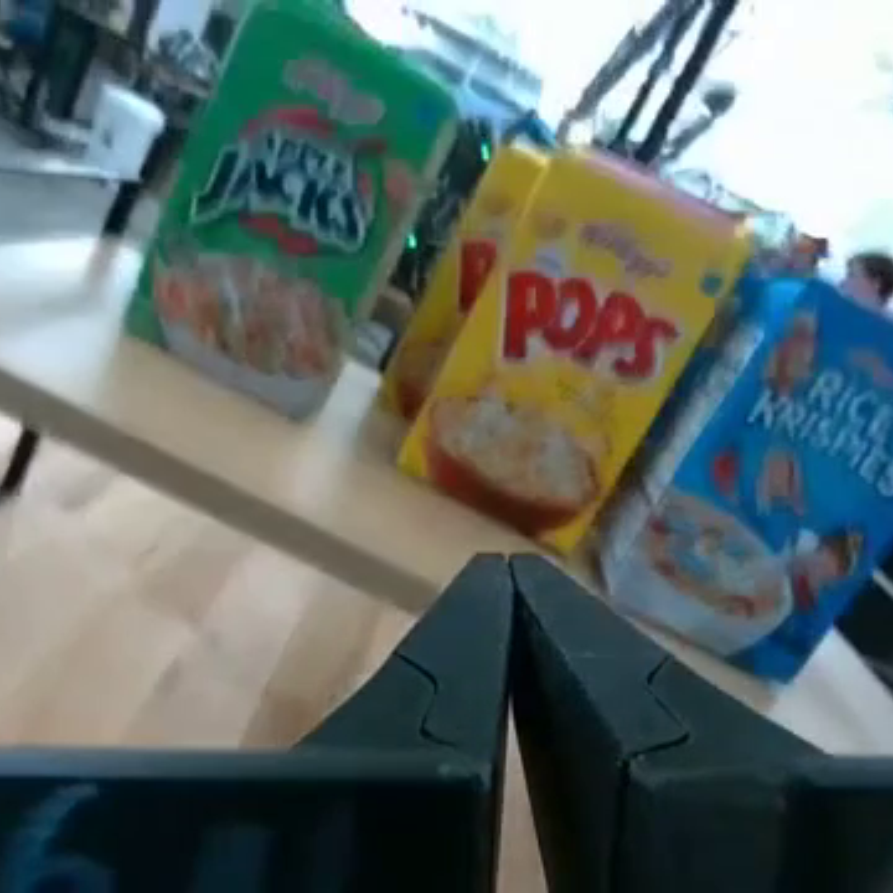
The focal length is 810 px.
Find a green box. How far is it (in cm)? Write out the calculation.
Location: (293, 212)
Endpoints: (184, 146), (399, 250)
Size in the image = sqrt((399 - 184)^2 + (250 - 146)^2) = 239 px
Actual size ≈ 8.1 cm
Distance from the camera = focal length * actual size / size in the image = 810 * 8.1 / 239 = 27.5 cm
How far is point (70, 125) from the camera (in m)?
5.858
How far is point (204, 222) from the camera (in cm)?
27.6
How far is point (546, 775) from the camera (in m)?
0.082
